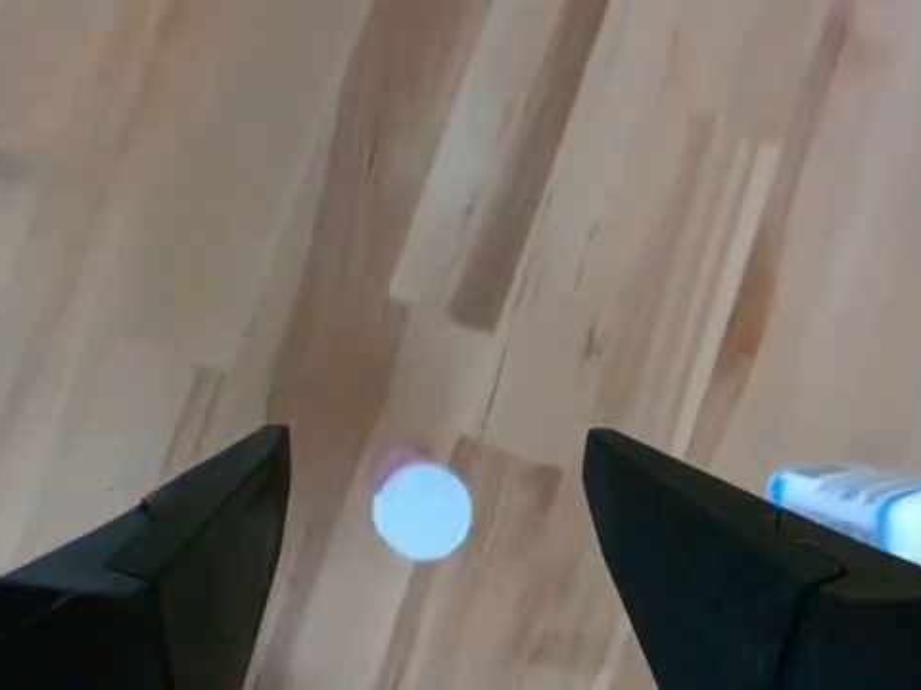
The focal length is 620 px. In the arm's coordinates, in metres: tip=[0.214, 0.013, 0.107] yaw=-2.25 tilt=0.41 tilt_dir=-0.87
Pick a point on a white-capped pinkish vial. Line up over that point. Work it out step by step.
White-capped pinkish vial: at (421, 508)
Where the gripper would land: (394, 417)
Gap right in the picture ≈ 0.003 m
Gap up in the picture ≈ -0.022 m
Picture right, in the arm's axes = (cos(yaw), sin(yaw)) = (cos(-2.25), sin(-2.25)) = (-0.628, -0.778)
Picture up, in the arm's axes = (-sin(yaw), cos(yaw)) = (0.778, -0.628)
Move = gap right × picture right + gap up × picture up = 0.003 × (-0.628, -0.778) + (-0.022) × (0.778, -0.628) = (-0.019, 0.011) m
Target = tip + move = (0.214, 0.013) + (-0.019, 0.011) = (0.195, 0.024) m
Distance to move = √((-0.019)² + 0.011²) = 0.022 m
Lined up already (within 0.02 m)? 0.022 ≥ 0.02, so no
